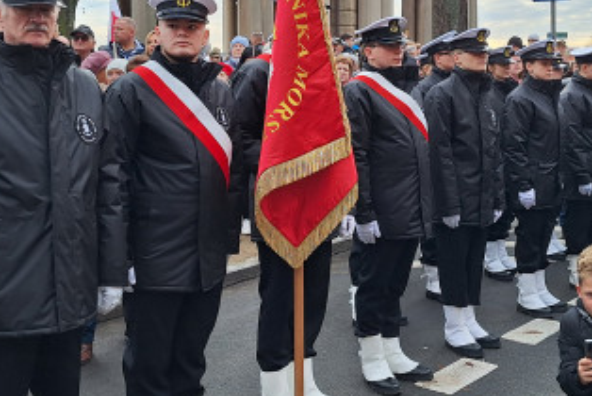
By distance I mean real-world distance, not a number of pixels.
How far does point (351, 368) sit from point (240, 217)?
1783 mm

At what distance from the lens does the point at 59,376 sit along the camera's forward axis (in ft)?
11.2

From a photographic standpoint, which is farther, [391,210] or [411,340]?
[411,340]

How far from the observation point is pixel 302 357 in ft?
14.2

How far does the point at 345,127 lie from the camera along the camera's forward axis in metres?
4.51

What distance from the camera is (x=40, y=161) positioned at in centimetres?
318

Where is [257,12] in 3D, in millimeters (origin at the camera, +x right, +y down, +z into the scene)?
(-1322, -6379, 26933)

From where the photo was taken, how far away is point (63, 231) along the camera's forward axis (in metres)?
3.22

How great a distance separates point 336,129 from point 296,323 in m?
1.10

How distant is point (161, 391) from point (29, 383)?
747mm

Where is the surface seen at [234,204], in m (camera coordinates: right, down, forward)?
(-0.33, 0.03, 4.23)

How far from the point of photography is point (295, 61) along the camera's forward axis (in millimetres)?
4317

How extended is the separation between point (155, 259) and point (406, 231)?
1931 millimetres

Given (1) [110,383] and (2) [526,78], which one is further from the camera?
(2) [526,78]

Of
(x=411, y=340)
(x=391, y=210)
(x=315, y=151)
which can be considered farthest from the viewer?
(x=411, y=340)

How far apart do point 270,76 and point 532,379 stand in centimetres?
274

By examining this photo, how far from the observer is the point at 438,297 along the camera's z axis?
24.0 feet

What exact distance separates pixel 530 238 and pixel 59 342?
15.3 feet

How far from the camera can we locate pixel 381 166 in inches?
206

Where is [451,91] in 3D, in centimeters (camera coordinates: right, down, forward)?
(117, -80, 593)

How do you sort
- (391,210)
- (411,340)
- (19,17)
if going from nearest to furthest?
(19,17), (391,210), (411,340)

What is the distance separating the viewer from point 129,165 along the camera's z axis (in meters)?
3.84
